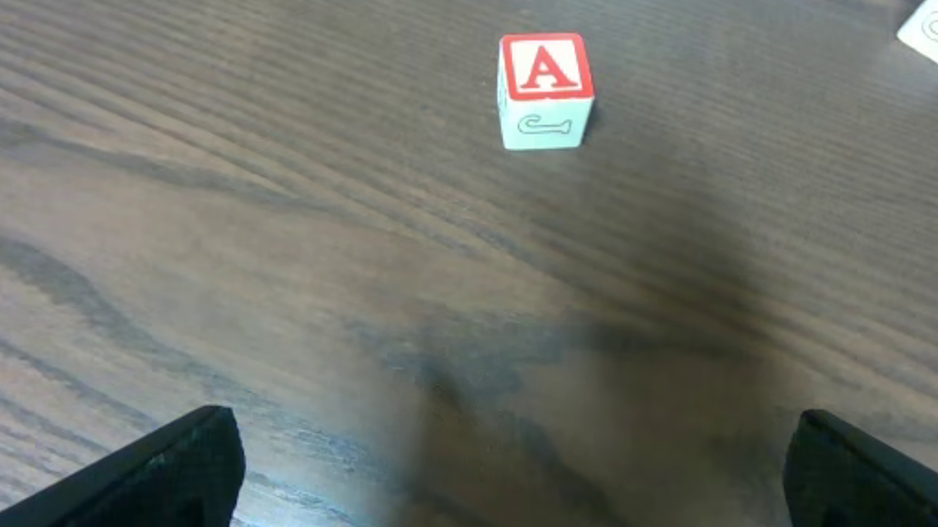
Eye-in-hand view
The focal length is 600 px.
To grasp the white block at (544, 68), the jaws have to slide right.
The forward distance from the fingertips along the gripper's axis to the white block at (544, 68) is 14.0cm.
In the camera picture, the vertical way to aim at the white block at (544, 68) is up.
